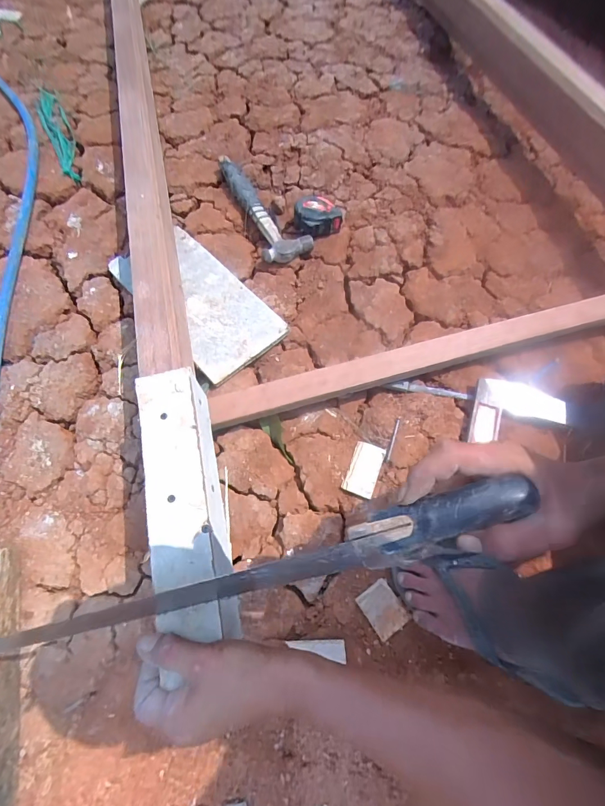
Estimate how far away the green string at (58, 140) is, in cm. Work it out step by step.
Edges: (39, 89), (81, 181)
Real span across the view ≈ 21.3 cm
Span in pixels = √((81 − 39)² + (181 − 89)²) = 101 px
Focal length ≈ 390 px
Depth = focal length × real span / span in pixels = 390 × 21.3 / 101 = 82.2 cm
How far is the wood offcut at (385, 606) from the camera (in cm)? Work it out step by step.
Edges: (369, 587), (398, 632)
Real span across the view ≈ 6.9 cm
Span in pixels = √((398 − 369)² + (632 − 587)²) = 54 px
Depth = focal length × real span / span in pixels = 390 × 6.9 / 54 = 49.8 cm
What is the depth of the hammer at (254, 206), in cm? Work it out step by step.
Edges: (219, 158), (313, 248)
Real span across the view ≈ 25.5 cm
Span in pixels = √((313 − 219)² + (248 − 158)²) = 130 px
Depth = focal length × real span / span in pixels = 390 × 25.5 / 130 = 76.5 cm
